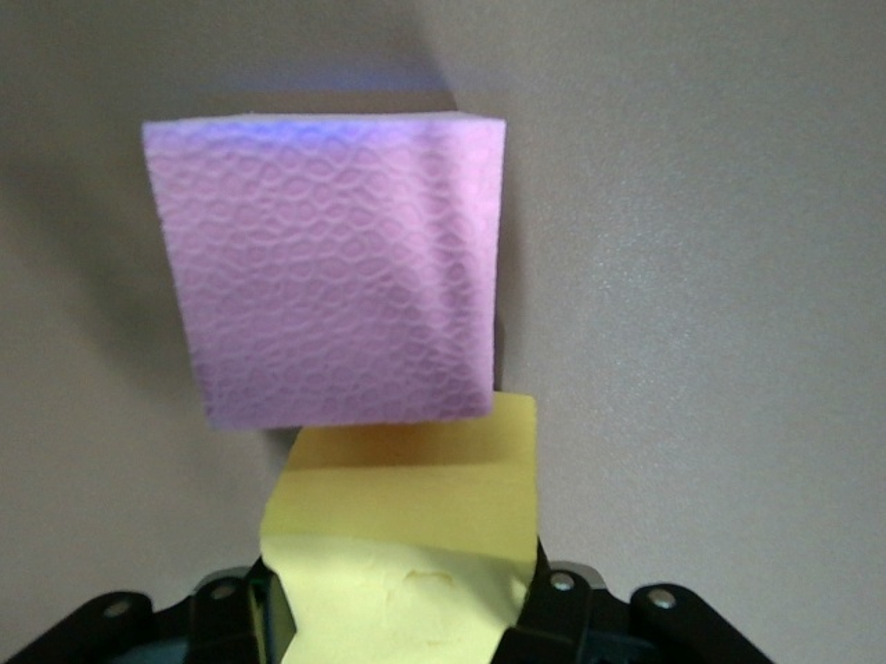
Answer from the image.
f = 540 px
Query: What's the camera's distance to the deeper pink block seen at (334,238) (cm)?
Result: Estimated at 9.5 centimeters.
Query: Would you mind estimating how wide the deeper pink block seen at (334,238) is (cm)?
Result: Approximately 5.9 centimeters.
Query: What's the range from the camera to the yellow block seen at (402,526) (cm)?
Result: That's 11.3 centimeters.
